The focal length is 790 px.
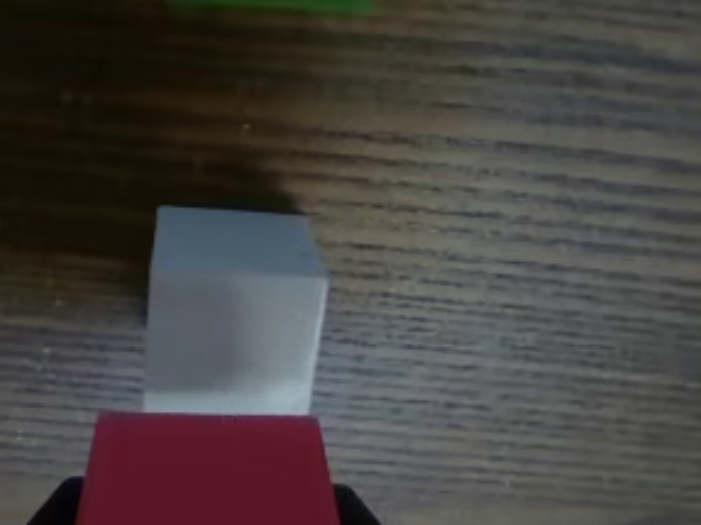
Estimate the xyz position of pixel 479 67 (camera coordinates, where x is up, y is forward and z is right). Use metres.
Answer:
(0.032, 0.133, 0.020)

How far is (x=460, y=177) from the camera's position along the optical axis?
14.1cm

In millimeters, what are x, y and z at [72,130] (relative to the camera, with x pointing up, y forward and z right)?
(22, 124, -46)

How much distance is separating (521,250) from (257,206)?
0.157 feet

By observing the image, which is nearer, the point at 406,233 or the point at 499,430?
the point at 406,233

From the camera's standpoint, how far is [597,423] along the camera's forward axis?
0.547ft

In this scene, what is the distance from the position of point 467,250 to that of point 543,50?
0.117 feet

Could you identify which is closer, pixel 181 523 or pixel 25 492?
pixel 181 523

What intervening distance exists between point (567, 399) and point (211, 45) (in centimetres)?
9.6

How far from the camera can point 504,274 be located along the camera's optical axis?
0.491 ft

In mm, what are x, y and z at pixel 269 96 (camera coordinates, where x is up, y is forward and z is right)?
(27, 129, -13)

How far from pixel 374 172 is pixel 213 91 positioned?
1.21 inches

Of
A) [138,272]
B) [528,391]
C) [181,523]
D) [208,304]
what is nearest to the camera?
[181,523]

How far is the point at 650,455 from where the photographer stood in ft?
0.564

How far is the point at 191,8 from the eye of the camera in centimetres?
12.1

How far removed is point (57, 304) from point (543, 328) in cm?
8.9

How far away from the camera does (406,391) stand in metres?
0.156

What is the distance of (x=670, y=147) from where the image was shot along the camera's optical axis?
0.145 meters

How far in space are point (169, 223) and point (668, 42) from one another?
86 mm

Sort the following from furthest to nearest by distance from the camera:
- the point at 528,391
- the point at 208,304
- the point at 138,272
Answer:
the point at 528,391, the point at 138,272, the point at 208,304

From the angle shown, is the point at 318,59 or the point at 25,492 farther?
the point at 25,492

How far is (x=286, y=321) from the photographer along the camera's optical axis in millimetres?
116

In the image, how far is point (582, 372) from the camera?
6.35 inches
